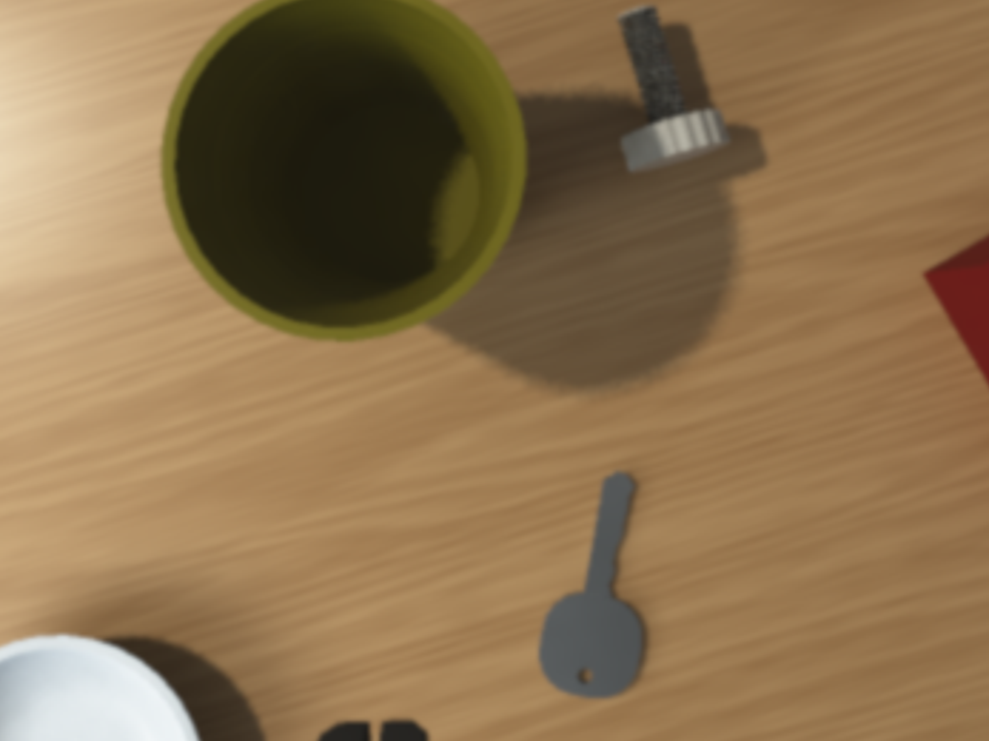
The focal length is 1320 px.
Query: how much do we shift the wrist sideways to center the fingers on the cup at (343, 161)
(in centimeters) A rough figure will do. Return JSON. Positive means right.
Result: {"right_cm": -4}
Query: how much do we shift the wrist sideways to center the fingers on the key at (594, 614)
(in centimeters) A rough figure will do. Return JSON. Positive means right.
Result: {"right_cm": 3}
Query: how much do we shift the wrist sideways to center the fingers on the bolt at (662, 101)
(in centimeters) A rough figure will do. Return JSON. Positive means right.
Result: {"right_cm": 5}
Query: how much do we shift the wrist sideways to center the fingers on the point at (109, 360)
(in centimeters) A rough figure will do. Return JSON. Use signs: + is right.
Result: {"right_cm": -10}
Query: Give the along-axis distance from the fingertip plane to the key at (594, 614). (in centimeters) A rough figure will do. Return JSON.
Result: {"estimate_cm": 21}
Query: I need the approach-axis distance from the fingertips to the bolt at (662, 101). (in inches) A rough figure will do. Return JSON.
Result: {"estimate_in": 10}
